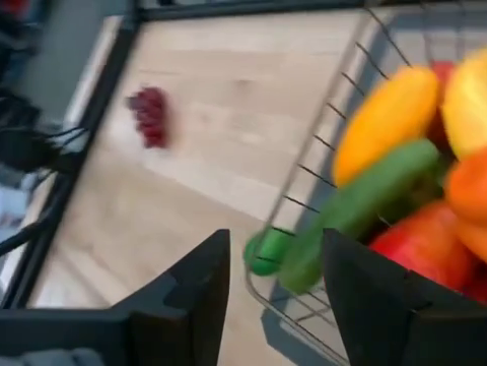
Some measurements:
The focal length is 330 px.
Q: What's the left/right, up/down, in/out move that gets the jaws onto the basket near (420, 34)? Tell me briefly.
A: 7.4 inches right, 3.4 inches up and 12.0 inches forward.
